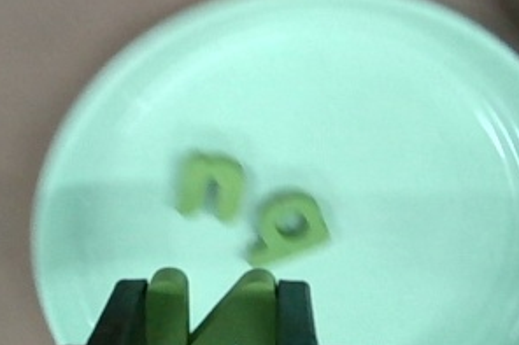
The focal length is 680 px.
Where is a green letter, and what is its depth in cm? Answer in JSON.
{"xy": [291, 225], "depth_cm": 25.7}
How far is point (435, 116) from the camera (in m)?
0.246
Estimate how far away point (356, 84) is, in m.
0.243
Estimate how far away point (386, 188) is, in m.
0.255
